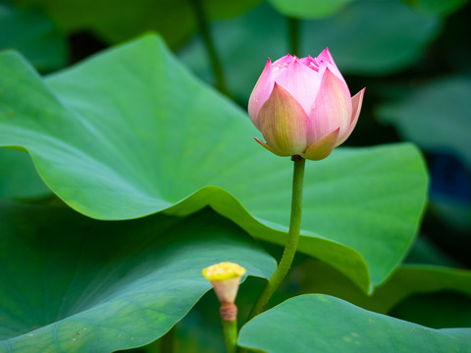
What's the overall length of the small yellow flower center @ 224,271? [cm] roughly 3.3 cm
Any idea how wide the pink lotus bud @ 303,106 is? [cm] roughly 9.2 cm
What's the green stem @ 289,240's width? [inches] roughly 0.4 in
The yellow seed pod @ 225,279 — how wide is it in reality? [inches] roughly 1.3 in
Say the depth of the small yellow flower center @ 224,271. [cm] roughly 65.6 cm
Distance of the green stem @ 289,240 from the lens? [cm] roughly 74.2 cm
